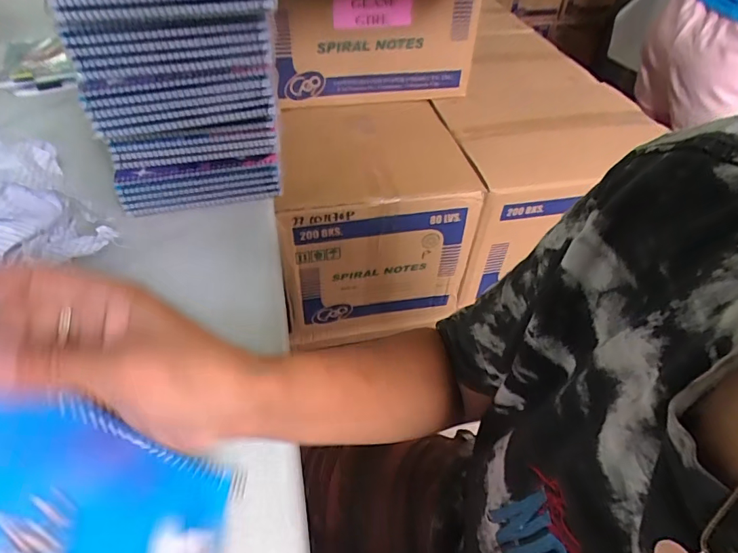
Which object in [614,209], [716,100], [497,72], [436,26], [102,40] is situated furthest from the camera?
[716,100]

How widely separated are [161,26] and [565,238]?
1.380ft

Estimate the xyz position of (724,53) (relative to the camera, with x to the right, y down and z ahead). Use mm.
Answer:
(857, -538, 1083)

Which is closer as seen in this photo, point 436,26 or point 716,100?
point 436,26

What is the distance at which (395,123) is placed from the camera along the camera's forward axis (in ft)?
2.914

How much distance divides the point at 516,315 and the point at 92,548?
0.246m

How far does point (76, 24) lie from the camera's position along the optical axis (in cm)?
41.7

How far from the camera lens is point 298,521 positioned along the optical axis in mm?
333

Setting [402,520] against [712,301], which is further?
[402,520]

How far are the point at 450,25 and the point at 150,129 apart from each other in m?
0.568

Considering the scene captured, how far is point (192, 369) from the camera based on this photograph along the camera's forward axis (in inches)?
7.73

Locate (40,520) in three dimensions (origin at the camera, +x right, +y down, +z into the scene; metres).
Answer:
(-0.128, 0.095, 0.174)

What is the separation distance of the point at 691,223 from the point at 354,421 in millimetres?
203

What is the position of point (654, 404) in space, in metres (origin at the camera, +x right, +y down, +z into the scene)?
(0.118, 0.053, 0.186)

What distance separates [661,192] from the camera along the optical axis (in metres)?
0.208

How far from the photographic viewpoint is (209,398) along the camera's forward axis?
201mm

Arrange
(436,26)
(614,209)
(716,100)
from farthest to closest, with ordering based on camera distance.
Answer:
(716,100), (436,26), (614,209)

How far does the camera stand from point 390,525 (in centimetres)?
47.5

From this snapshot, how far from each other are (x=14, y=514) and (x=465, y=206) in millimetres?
647

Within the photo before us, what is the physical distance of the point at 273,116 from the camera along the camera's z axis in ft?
1.727

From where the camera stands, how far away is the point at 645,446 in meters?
0.194

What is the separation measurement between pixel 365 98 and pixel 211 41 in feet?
1.482

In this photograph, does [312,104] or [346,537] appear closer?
[346,537]
